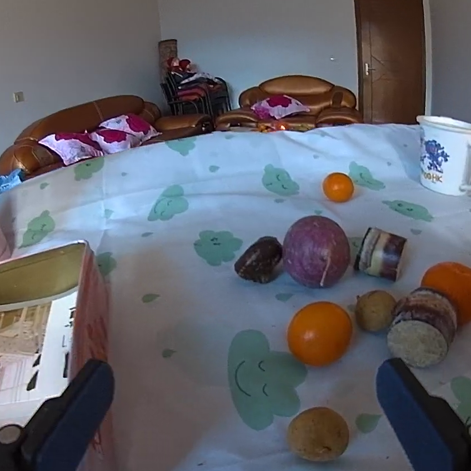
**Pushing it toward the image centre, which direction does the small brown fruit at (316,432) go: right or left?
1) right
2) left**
2

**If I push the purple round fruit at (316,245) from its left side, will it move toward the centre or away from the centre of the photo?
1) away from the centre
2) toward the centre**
1

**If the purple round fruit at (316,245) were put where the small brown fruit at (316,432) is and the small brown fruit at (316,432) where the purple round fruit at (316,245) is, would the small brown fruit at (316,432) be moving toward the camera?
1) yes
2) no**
2

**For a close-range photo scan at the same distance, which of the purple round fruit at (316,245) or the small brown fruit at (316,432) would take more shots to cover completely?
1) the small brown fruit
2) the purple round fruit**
2

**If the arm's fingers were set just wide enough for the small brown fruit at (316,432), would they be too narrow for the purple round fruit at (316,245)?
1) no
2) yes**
2

